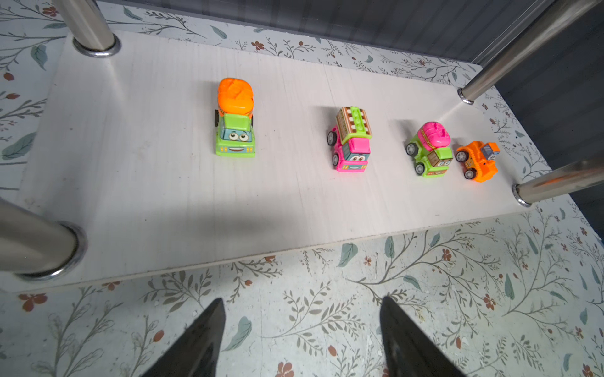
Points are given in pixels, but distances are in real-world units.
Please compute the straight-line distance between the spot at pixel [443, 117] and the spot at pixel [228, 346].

35.4 cm

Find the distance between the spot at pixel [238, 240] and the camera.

15.1 cm

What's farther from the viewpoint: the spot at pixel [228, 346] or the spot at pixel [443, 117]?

the spot at pixel [443, 117]

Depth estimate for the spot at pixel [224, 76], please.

20.4 cm

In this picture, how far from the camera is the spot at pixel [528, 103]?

52.6 cm

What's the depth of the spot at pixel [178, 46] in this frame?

20.1 cm

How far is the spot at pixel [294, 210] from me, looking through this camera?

17.3 cm

